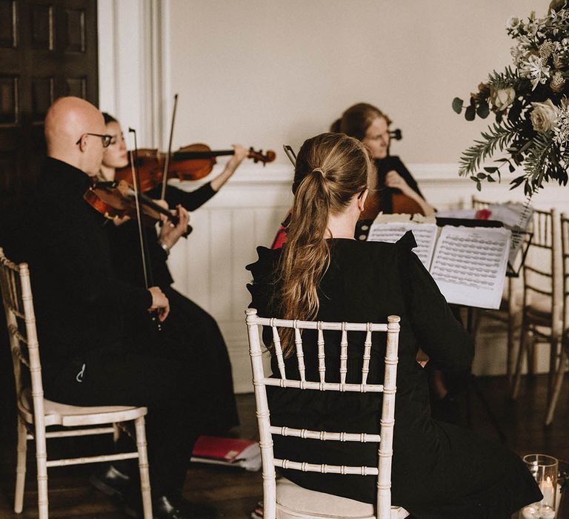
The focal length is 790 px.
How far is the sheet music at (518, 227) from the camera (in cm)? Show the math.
Opposite edges: (512, 202), (512, 266)
Actual size: about 28.0 cm
Size in pixels = 266 - 202 = 64 px
Distance from the camera = focal length * actual size / size in pixels = 790 * 28.0 / 64 = 345.6 cm
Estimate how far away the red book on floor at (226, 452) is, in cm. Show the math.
Opposite edges: (194, 446), (261, 458)
Actual size: about 26.6 cm
Size in pixels = sqrt((261 - 194)^2 + (458 - 446)^2) = 68 px
Distance from the camera = focal length * actual size / size in pixels = 790 * 26.6 / 68 = 309.0 cm
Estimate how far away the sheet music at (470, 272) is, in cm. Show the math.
Opposite edges: (471, 227), (471, 307)
Actual size: about 26.8 cm
Size in pixels = 307 - 227 = 80 px
Distance from the camera = focal length * actual size / size in pixels = 790 * 26.8 / 80 = 264.6 cm
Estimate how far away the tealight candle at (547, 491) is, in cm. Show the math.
Opposite edges: (548, 476), (546, 506)
Actual size: about 8.4 cm
Size in pixels = sqrt((548 - 546)^2 + (506 - 476)^2) = 30 px
Distance from the camera = focal length * actual size / size in pixels = 790 * 8.4 / 30 = 221.2 cm
